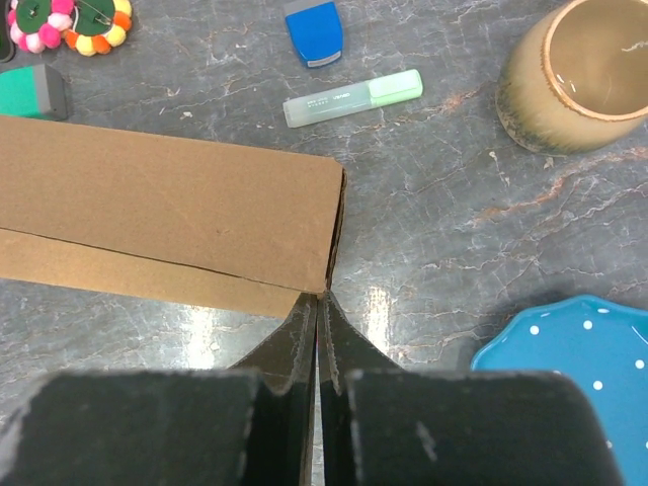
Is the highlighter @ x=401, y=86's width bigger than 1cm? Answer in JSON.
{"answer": true}
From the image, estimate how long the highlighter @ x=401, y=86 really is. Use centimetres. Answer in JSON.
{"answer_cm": 11.5}
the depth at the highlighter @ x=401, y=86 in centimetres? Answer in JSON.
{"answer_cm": 32.4}
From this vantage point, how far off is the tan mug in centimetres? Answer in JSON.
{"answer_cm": 28.4}
